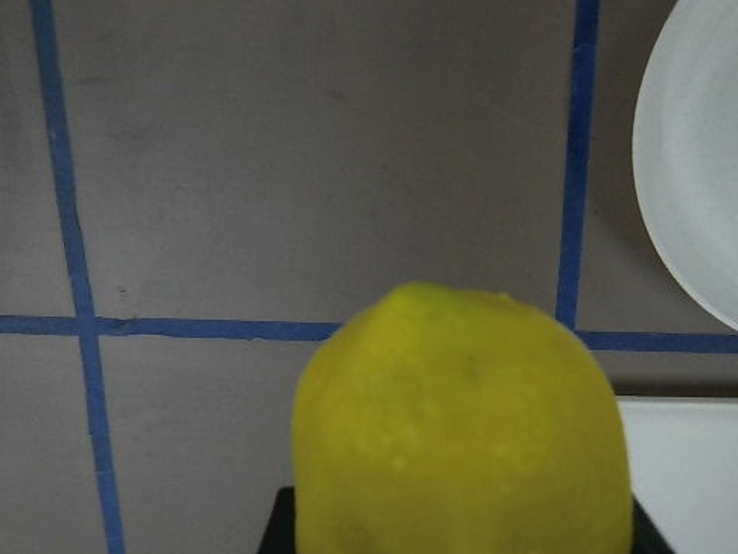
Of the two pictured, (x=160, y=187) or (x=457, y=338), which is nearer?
(x=457, y=338)

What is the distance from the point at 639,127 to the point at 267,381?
0.703ft

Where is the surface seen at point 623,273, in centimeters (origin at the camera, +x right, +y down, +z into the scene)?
(12.0, -0.2, 33.0)

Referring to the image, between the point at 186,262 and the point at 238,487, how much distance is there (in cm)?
12.8

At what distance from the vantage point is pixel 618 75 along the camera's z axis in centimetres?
30.2

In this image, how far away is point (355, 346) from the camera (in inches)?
4.94

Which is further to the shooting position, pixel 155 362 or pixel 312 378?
pixel 155 362

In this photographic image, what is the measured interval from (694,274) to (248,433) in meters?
0.232

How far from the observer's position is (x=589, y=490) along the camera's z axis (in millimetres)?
116

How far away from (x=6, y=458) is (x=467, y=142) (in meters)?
0.299

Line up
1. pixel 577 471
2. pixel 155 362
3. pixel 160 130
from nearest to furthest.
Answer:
pixel 577 471 → pixel 160 130 → pixel 155 362

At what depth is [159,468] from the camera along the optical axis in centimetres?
38.6

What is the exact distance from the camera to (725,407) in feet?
1.127

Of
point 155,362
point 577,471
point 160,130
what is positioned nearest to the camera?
point 577,471

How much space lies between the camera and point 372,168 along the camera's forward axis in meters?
0.325

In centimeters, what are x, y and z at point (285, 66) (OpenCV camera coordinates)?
(-3.7, -9.4, 31.5)

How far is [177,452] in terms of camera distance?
0.383 metres

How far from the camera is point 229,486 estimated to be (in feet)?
1.267

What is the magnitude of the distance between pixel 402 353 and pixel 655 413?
10.76 inches

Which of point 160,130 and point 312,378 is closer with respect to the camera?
point 312,378

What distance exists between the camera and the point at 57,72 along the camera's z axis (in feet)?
1.067

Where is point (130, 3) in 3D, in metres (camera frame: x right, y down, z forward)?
(-0.104, -0.120, 0.313)
